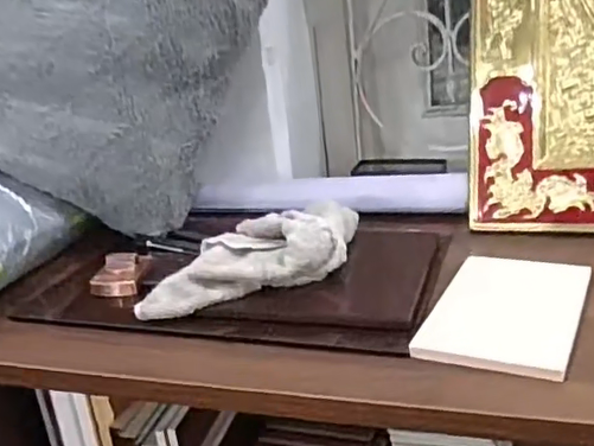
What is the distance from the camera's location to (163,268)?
0.53 meters

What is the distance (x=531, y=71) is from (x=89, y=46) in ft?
1.19

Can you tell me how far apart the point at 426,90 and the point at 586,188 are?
35.0cm

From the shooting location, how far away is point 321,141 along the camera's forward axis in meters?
0.83

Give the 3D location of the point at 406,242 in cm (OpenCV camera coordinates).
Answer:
(9.2, 1.6, 55.0)

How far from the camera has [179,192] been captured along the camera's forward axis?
0.58 meters

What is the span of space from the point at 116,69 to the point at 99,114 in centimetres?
4.0

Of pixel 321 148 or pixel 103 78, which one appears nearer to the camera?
pixel 103 78

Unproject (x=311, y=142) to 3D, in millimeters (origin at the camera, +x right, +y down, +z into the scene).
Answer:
(17, -98, 805)

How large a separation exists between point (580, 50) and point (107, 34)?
15.10 inches

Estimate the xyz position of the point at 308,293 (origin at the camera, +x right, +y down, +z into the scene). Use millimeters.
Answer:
(9, 52, 490)

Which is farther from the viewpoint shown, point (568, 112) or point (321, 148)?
point (321, 148)

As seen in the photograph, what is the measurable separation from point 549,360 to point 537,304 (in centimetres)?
6.7

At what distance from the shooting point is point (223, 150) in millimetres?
719

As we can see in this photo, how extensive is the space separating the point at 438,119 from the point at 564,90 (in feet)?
0.99

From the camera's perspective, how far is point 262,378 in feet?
1.26

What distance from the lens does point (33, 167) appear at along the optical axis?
57.0 cm

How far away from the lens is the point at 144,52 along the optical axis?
0.53 metres

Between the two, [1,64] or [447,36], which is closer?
[1,64]

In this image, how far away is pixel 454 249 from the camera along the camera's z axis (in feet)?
1.72

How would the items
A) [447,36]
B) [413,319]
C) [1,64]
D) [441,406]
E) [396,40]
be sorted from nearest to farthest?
[441,406], [413,319], [1,64], [447,36], [396,40]

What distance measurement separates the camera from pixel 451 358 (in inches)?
15.23

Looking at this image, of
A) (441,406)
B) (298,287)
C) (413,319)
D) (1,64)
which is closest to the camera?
(441,406)
